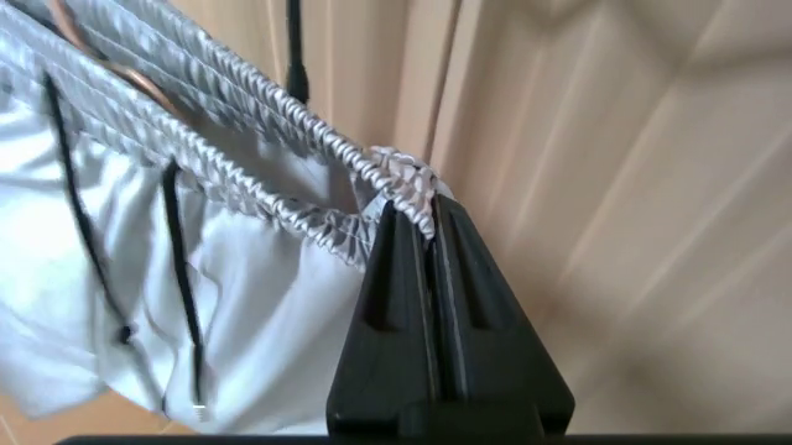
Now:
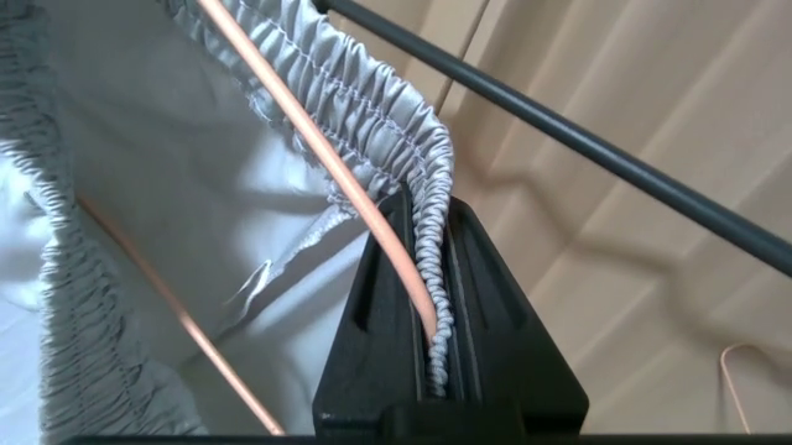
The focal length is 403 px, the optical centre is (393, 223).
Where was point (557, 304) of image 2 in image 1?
[656, 152]
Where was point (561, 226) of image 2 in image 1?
[649, 43]
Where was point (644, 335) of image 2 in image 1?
[790, 161]
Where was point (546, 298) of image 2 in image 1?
[640, 148]
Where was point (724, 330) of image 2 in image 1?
out of view
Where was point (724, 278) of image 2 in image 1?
out of view
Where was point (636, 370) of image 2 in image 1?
[781, 209]
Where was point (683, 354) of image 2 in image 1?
out of view
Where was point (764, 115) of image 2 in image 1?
out of view
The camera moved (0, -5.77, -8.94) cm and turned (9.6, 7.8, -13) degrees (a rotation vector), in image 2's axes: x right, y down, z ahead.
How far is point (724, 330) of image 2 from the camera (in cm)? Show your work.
Same point in image 1: out of view, so can't triangulate
Depth ≈ 47.6 cm
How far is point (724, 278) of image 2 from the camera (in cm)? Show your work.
Same point in image 1: out of view, so can't triangulate
Depth ≈ 45.8 cm
